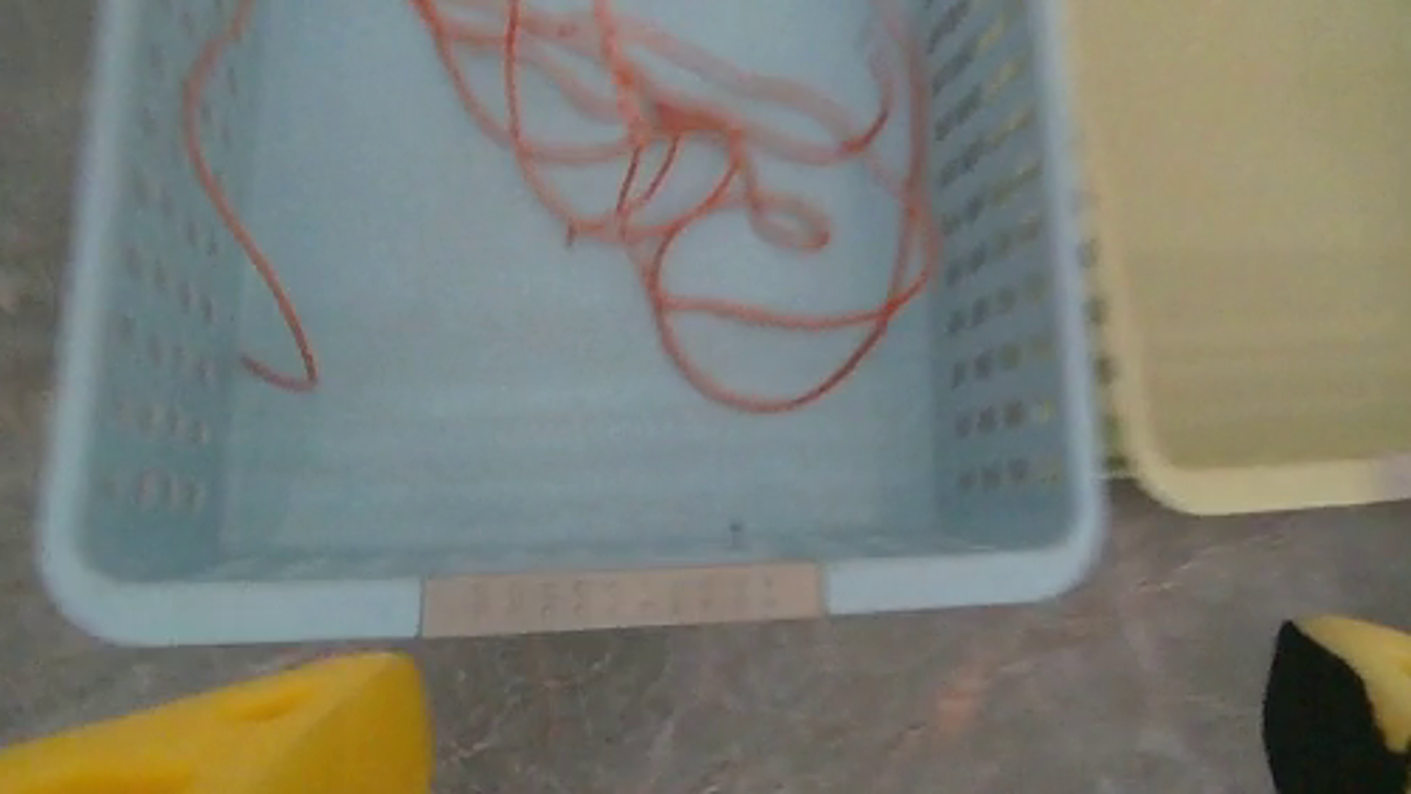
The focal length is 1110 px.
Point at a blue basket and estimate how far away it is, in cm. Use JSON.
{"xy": [499, 463], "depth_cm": 29.5}
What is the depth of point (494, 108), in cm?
31.6
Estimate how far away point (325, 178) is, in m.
0.299
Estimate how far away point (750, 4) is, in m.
0.344
